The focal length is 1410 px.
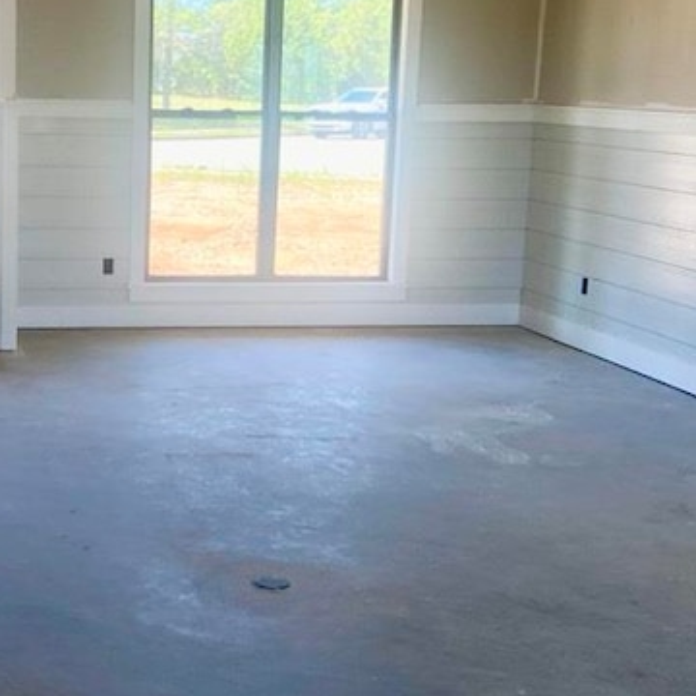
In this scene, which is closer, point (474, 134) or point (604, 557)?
point (604, 557)

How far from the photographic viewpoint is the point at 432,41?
27.5 ft

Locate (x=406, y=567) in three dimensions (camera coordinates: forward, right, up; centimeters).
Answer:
(436, 18, -68)

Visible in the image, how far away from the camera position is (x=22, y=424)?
5.87m

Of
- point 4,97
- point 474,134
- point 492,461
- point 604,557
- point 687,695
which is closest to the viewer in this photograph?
point 687,695

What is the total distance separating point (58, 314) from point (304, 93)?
1947 mm

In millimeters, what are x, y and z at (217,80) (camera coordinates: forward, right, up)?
(8228, -765, 1568)

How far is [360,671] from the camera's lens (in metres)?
3.56

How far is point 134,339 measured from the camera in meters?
7.90

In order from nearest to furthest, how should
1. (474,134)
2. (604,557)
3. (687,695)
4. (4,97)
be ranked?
(687,695) → (604,557) → (4,97) → (474,134)

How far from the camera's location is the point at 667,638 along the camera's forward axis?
388 cm

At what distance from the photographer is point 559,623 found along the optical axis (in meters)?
3.95

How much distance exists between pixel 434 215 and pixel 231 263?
1.27 m

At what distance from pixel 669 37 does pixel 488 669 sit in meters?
4.45

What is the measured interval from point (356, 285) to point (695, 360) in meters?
2.35

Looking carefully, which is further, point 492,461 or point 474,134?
point 474,134

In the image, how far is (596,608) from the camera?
4.08 m

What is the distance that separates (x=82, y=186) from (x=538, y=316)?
9.30 ft

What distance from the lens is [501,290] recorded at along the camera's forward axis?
880 cm

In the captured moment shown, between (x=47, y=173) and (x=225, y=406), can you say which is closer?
(x=225, y=406)

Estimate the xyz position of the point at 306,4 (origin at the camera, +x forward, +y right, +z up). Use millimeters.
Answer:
(8250, -244, 2011)

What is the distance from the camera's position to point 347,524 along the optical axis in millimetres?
4732

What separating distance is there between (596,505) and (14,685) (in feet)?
7.92
